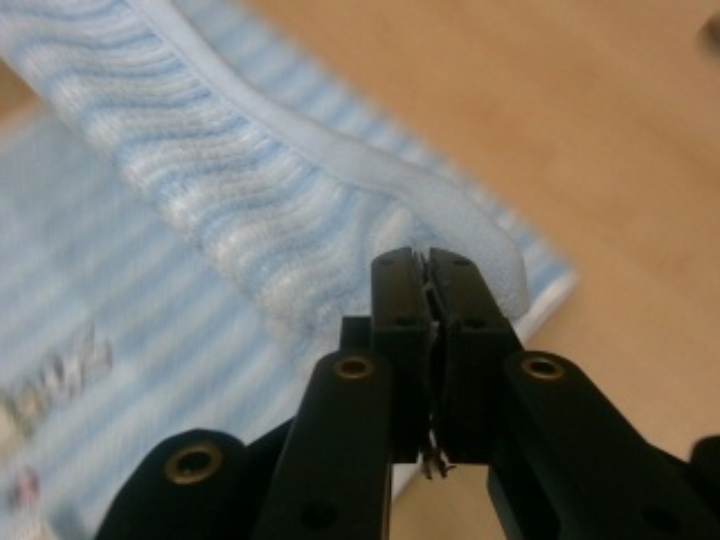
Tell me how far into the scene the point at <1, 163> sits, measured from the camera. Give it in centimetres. Approximately 27 cm.
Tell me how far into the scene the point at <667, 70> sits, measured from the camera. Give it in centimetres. Approximately 31 cm.
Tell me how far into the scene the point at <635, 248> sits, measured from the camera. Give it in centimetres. Approximately 25 cm.
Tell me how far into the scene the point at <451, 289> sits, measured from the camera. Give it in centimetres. Approximately 9 cm.
